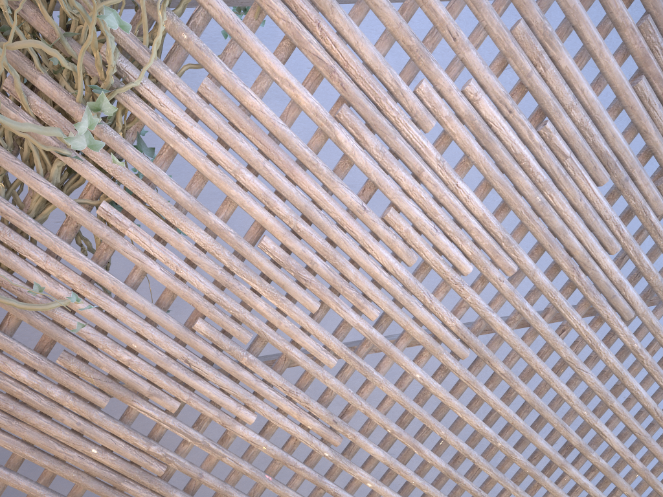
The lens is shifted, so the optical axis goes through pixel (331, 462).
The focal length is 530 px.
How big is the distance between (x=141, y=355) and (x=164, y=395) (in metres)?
1.42

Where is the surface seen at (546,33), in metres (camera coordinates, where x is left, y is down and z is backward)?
(-0.48, -0.96, -1.19)

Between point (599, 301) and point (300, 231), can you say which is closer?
point (300, 231)

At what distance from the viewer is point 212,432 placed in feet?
9.05

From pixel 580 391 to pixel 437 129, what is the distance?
1.57 meters

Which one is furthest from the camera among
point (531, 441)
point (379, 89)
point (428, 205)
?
point (531, 441)

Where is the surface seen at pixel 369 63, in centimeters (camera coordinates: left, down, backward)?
(-8, -84, -112)

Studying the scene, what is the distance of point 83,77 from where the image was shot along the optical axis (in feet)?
3.31

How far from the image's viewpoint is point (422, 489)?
1575 mm

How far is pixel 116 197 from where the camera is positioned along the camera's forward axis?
3.56ft

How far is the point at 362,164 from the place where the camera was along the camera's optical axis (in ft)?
3.91

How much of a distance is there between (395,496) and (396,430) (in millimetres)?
204

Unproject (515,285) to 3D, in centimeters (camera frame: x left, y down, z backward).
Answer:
(-51, -49, -146)

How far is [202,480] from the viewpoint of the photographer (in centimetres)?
137

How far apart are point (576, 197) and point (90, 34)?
1129mm

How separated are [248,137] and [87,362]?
2.01 feet

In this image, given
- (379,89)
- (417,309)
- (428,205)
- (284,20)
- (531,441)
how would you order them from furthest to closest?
(531,441) → (417,309) → (428,205) → (379,89) → (284,20)

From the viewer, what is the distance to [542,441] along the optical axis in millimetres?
1624

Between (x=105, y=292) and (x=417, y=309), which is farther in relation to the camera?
(x=417, y=309)

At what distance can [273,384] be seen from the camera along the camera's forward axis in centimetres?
133

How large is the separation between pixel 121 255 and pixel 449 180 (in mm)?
1659

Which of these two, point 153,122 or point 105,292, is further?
point 105,292

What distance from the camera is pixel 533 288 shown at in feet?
4.91
